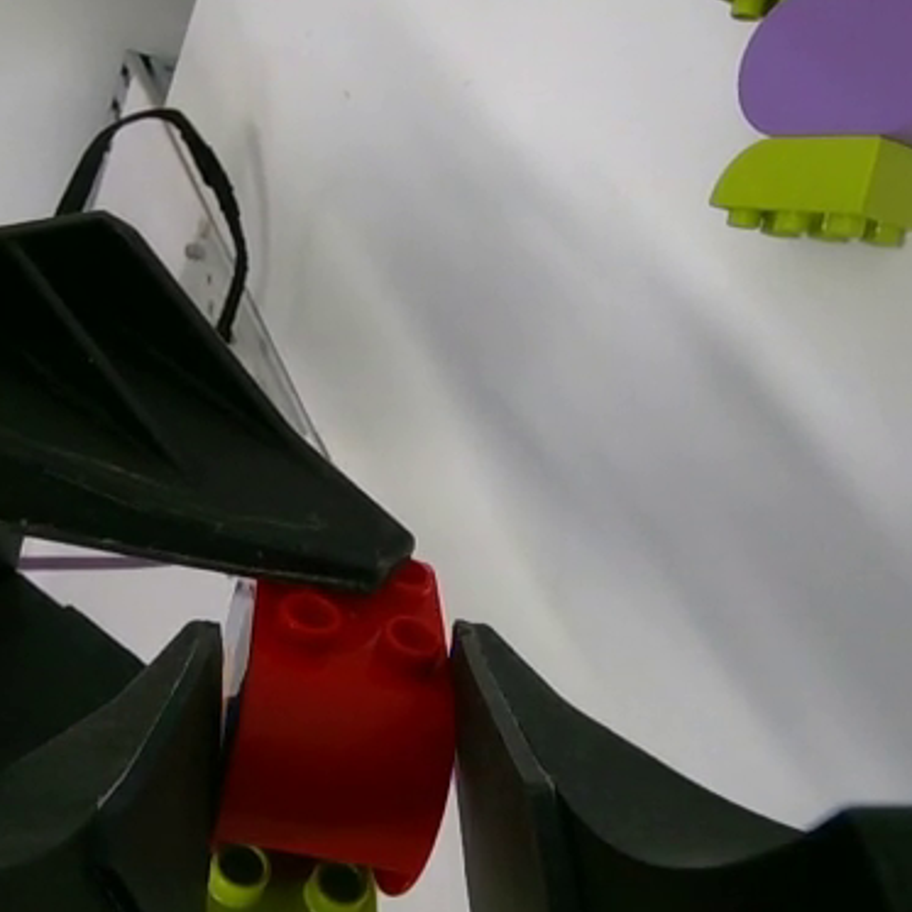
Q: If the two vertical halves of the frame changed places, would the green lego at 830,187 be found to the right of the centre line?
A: No
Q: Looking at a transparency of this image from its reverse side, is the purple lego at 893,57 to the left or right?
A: Left
